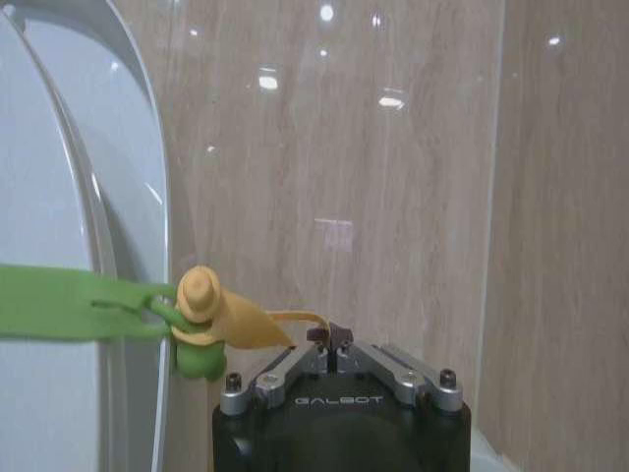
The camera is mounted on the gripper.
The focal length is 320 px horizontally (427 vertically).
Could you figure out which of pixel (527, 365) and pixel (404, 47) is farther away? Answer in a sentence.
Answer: Of pixel (527, 365) and pixel (404, 47), the more distant from the viewpoint is pixel (404, 47).
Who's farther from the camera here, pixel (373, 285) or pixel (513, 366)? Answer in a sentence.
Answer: Of pixel (373, 285) and pixel (513, 366), the camera is farther from pixel (373, 285).
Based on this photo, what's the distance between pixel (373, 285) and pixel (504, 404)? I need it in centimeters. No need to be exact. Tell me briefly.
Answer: Pixel (373, 285) and pixel (504, 404) are 20 cm apart.
